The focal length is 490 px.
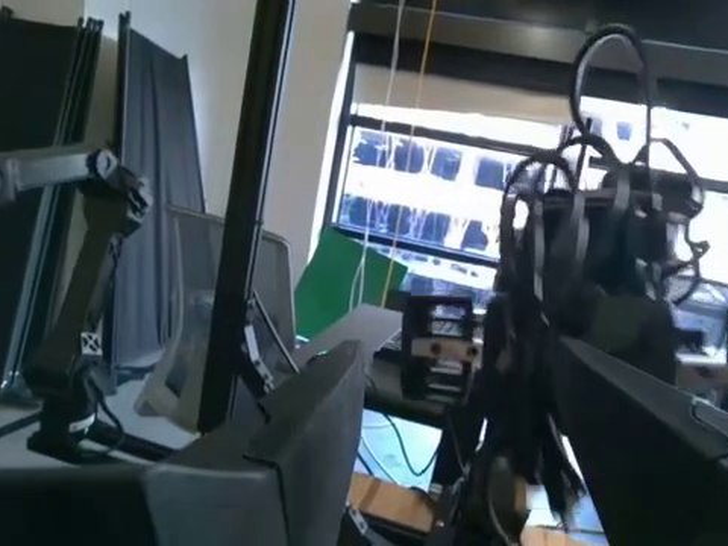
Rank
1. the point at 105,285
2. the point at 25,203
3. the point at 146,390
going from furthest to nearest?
1. the point at 25,203
2. the point at 146,390
3. the point at 105,285

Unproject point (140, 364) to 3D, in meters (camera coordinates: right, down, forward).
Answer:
(-1.312, 0.545, 3.068)

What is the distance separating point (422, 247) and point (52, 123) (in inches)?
90.38

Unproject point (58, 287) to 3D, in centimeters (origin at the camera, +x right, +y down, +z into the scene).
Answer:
(-157.1, 7.6, 272.8)

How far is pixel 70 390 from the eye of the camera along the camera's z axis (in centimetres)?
74.5

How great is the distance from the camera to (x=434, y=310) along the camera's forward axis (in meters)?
0.268

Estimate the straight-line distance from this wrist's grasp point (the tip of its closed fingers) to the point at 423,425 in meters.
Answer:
0.963

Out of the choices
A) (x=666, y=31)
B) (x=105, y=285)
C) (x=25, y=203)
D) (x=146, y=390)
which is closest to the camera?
(x=105, y=285)

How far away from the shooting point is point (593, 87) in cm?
319.7

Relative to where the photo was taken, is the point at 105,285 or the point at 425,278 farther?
the point at 425,278

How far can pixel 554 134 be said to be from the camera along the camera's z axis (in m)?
3.303

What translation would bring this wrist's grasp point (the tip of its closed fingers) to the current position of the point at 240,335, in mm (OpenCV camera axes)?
(-174, 60, 524)

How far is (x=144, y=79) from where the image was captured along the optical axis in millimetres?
2732

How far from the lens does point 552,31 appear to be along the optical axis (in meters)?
3.193

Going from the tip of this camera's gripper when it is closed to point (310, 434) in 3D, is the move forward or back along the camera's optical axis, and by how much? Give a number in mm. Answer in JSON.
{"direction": "back", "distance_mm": 38}

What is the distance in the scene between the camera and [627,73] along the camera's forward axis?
3.123 metres

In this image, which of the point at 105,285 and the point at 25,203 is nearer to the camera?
the point at 105,285

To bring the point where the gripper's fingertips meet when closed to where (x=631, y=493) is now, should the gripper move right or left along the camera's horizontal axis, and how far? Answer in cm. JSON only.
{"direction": "right", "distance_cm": 1.8}

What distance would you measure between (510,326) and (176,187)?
315.4cm

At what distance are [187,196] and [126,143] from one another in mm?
634

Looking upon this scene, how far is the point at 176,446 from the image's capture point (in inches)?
31.23

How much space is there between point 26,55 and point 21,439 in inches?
71.21

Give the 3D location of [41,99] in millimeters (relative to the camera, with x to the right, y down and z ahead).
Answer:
(-1553, -844, 2565)

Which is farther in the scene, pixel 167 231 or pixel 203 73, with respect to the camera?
pixel 203 73

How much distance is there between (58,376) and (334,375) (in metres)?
0.780

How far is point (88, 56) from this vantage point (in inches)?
102.11

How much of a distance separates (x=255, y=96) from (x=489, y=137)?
10.261ft
